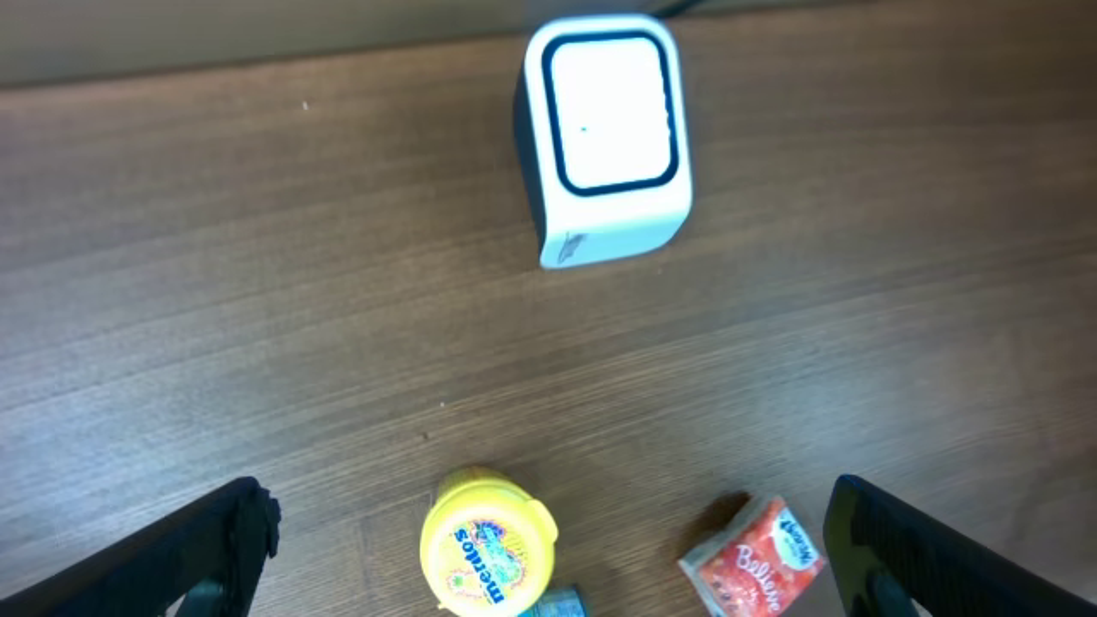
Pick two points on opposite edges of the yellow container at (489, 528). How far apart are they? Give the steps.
Real size ≈ 5.5 cm
Opposite edges: (420, 542), (552, 542)
Apparent size = 552 - 420 = 132 px
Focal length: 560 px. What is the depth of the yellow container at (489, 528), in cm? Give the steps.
Distance = focal length · real size / apparent size = 560 · 5.5 / 132 = 23.3 cm
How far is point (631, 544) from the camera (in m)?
0.337
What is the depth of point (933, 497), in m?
0.382
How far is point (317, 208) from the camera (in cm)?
33.9
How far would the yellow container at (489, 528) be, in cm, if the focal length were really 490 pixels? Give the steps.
Distance = focal length · real size / apparent size = 490 · 5.5 / 132 = 20.4 cm
